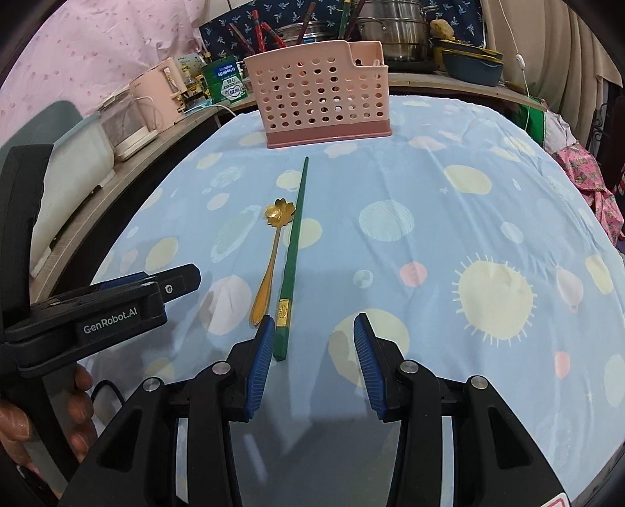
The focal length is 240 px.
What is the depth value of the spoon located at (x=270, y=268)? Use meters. about 0.182 meters
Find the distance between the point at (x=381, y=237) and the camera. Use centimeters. about 17.9 centimeters
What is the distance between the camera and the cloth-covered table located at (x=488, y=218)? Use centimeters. about 16.8 centimeters
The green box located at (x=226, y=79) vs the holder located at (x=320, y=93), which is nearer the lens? the holder
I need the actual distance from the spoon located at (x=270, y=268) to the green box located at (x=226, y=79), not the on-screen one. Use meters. about 0.793 meters
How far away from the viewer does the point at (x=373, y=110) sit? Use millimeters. about 274 millimeters
